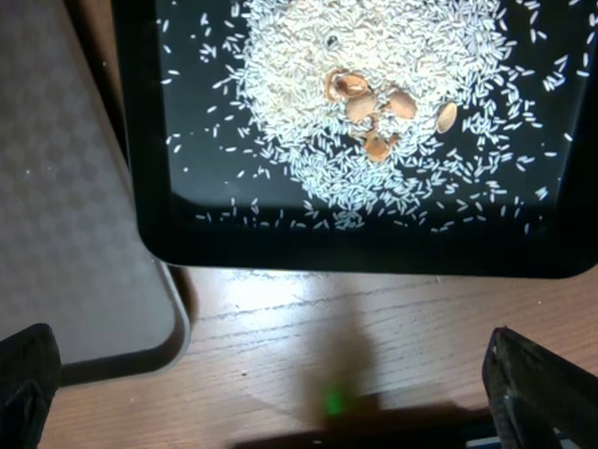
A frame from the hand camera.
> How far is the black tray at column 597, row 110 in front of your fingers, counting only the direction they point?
17.4 cm
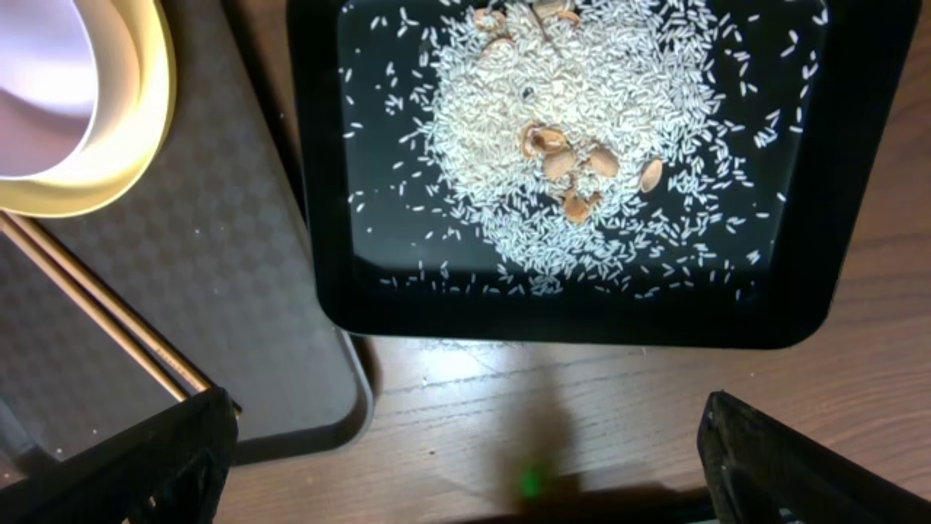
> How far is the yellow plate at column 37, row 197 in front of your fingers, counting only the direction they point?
19.7 cm
